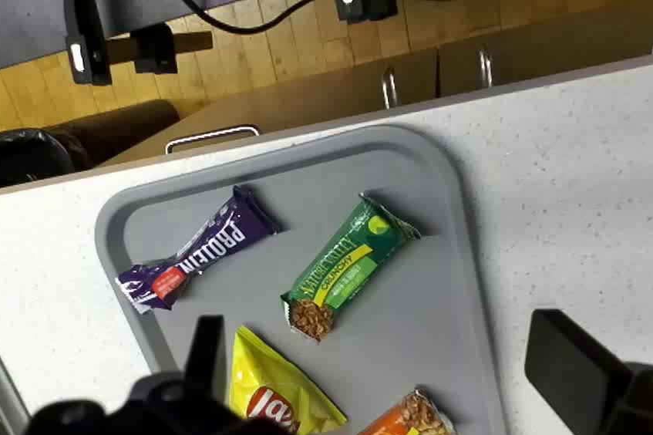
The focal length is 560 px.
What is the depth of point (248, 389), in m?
0.46
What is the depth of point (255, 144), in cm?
43.1
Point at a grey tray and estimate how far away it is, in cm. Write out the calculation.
Location: (408, 340)
Endpoints: (140, 344), (477, 281)
Size in pixels = √((477 - 140)² + (344 - 281)²) = 343 px
Physical size ≈ 30.1 cm
Depth = focal length · physical size / size in pixels = 560 · 30.1 / 343 = 49.1 cm
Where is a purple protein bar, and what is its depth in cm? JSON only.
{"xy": [240, 224], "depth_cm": 43.9}
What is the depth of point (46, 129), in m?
0.93
